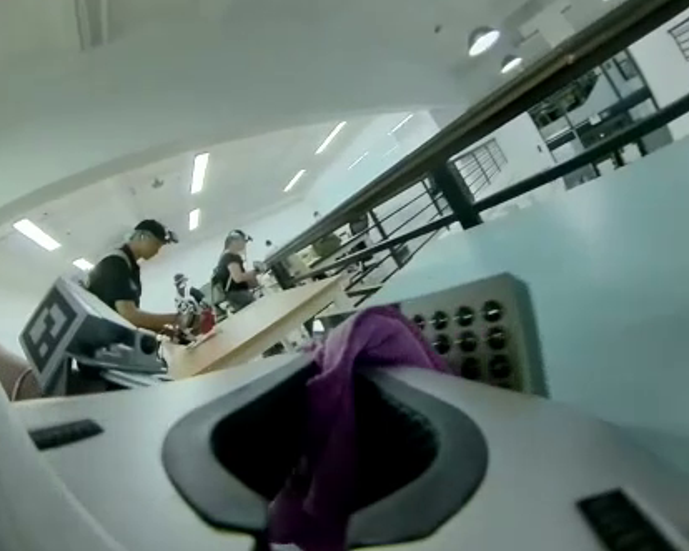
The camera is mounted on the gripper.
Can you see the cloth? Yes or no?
Yes.

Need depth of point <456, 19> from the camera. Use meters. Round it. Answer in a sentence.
Point <456, 19> has a depth from the camera of 2.5 metres.

